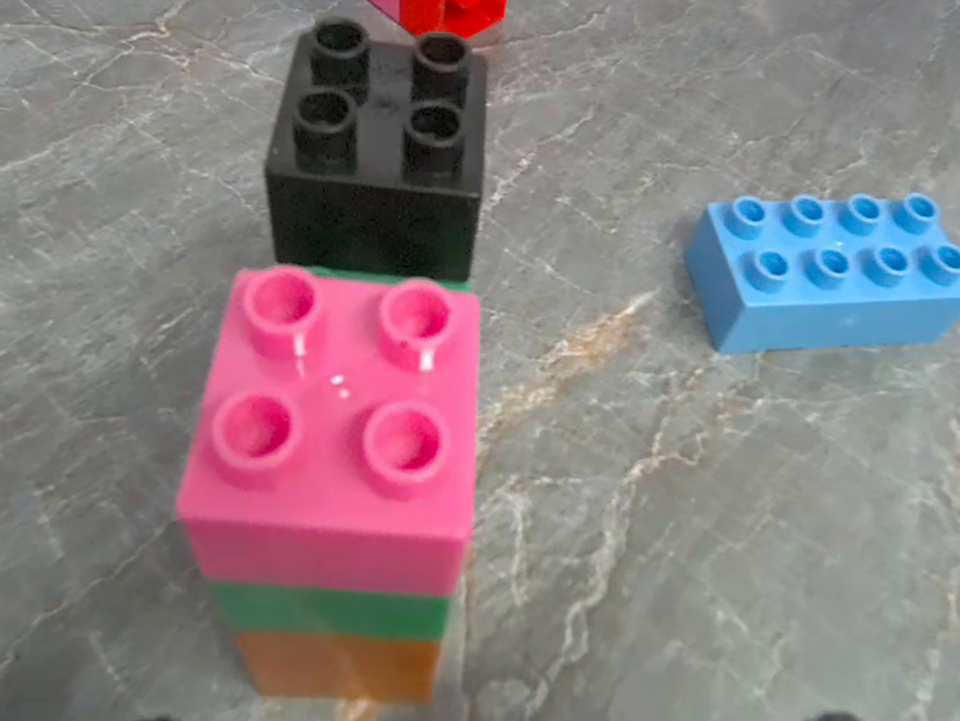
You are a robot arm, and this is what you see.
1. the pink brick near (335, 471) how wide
1.2 inches.
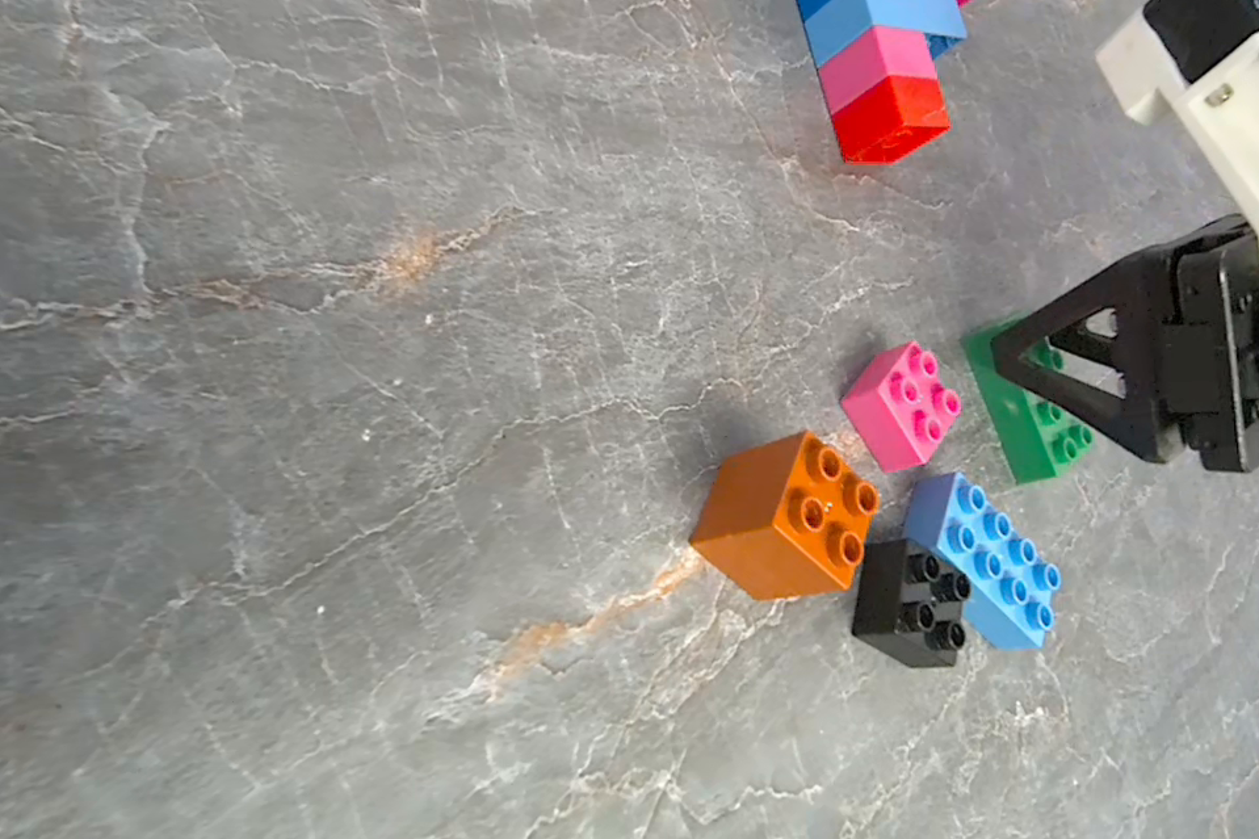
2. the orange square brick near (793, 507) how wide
1.8 inches.
